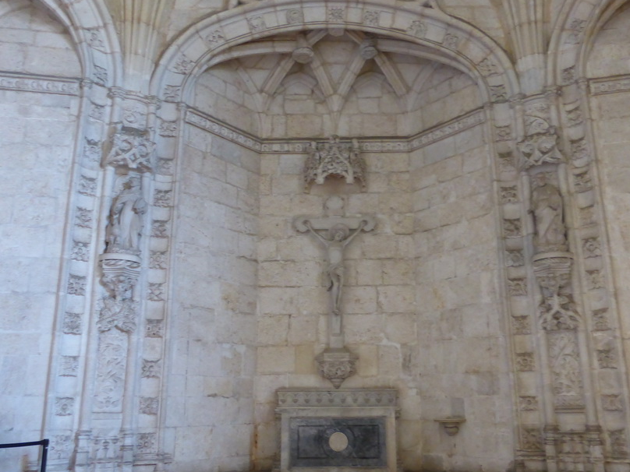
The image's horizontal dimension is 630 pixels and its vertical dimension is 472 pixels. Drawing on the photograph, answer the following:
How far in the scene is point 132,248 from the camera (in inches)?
320

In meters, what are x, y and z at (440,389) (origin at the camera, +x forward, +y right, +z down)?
(9.06, 1.83, 2.22)

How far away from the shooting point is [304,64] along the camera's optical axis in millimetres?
10777

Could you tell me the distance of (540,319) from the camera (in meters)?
7.94

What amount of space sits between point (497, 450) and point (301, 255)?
4.09 m

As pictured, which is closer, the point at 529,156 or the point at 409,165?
the point at 529,156

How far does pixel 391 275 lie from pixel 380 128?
2.62 meters

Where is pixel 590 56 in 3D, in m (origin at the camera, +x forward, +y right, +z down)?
(8.65, 3.84, -2.50)

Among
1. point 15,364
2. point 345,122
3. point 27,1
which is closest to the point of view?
point 15,364

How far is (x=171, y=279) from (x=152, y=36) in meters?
3.57

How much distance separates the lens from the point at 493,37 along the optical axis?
9.28 meters

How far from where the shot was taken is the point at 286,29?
32.2 feet

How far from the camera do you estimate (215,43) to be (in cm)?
963

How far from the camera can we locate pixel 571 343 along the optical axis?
7700 mm

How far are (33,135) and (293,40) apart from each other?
4.28m

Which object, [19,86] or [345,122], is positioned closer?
[19,86]

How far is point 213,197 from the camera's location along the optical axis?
9635mm

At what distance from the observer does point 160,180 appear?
885 centimetres

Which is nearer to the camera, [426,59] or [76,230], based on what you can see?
[76,230]

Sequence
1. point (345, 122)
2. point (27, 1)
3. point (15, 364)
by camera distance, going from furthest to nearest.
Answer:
1. point (345, 122)
2. point (27, 1)
3. point (15, 364)

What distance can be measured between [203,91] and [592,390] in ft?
23.1

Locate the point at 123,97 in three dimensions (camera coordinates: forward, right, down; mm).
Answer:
(8760, -2627, -1902)

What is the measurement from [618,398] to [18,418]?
7.03 m
